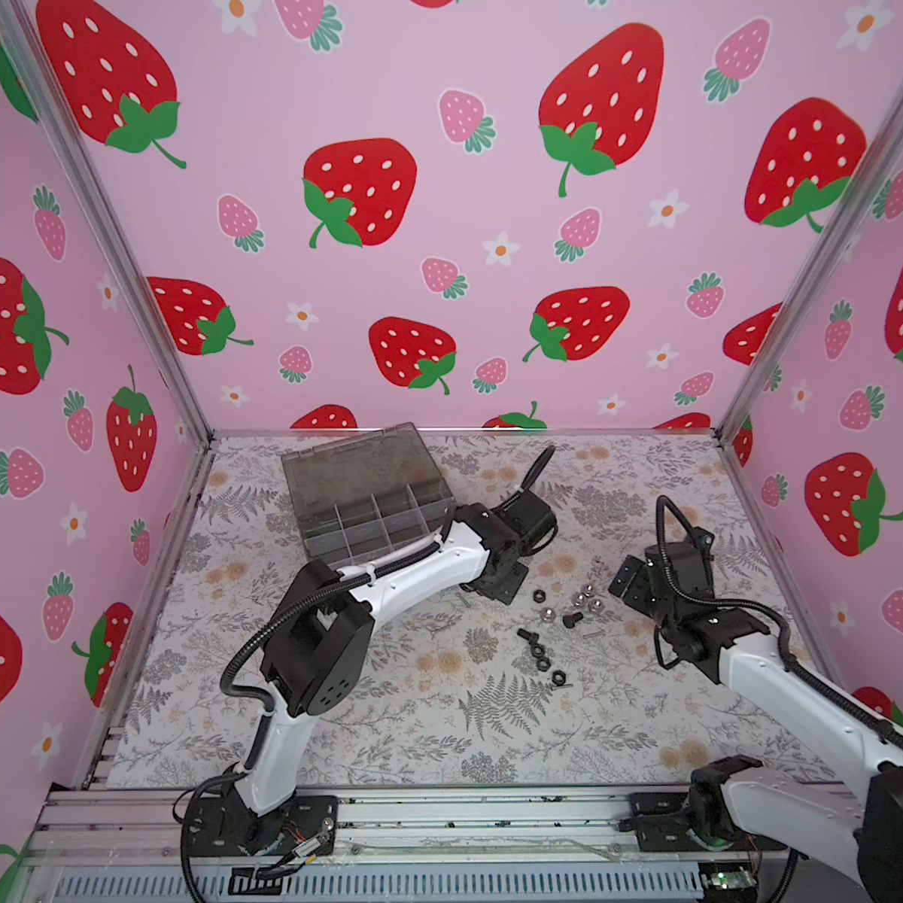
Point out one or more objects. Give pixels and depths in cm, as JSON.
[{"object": "aluminium base rail frame", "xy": [116, 844], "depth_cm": 74.1}]
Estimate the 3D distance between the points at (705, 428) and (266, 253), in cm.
100.2
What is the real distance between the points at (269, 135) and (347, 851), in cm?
102.6
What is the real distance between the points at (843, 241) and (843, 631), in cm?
64.6
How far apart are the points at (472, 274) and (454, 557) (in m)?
0.604
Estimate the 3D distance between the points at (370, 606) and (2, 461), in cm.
53.9
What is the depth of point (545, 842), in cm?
74.2
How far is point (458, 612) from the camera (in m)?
0.965
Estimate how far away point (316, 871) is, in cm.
71.9
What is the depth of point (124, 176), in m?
0.844
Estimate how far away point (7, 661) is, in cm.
70.8
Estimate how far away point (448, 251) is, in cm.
95.8
